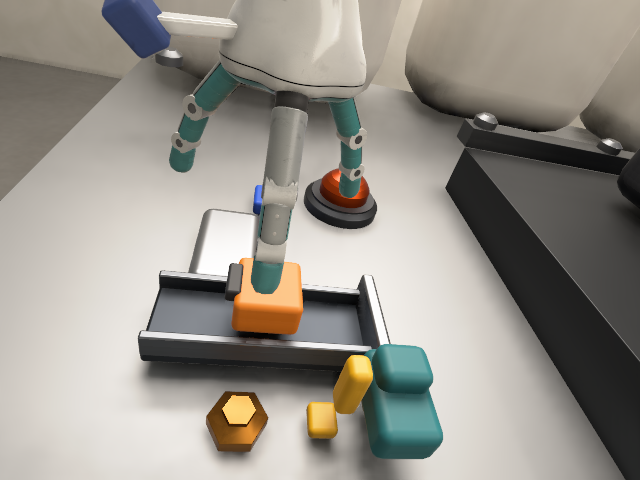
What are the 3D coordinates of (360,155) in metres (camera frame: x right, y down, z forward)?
(0.033, -0.069, 0.316)

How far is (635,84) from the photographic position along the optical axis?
4.896 feet

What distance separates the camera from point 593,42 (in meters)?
1.275

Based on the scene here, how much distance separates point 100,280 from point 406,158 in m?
0.856

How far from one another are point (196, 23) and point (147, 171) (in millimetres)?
664

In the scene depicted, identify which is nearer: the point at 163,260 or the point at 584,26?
the point at 163,260

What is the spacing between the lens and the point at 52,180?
697mm

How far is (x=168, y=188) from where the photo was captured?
2.478 ft

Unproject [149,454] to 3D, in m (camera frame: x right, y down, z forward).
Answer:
(-0.175, 0.220, 0.396)

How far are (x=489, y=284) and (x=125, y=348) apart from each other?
629mm

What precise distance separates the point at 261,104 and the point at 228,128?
228 millimetres

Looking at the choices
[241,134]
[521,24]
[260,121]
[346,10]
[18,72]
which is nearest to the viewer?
[346,10]

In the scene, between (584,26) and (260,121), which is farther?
(584,26)

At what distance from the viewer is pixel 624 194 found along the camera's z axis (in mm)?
851

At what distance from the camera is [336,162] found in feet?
3.292

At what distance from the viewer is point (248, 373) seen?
490mm

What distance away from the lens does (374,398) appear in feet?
1.340

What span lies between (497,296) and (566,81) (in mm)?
1055

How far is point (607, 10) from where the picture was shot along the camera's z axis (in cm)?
121.7

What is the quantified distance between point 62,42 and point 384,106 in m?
2.850

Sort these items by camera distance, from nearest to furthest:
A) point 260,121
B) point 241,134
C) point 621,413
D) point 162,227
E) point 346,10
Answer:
point 346,10, point 621,413, point 162,227, point 241,134, point 260,121

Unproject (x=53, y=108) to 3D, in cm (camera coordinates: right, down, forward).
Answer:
(-175.1, -86.4, 254.1)

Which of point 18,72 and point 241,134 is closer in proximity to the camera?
point 241,134
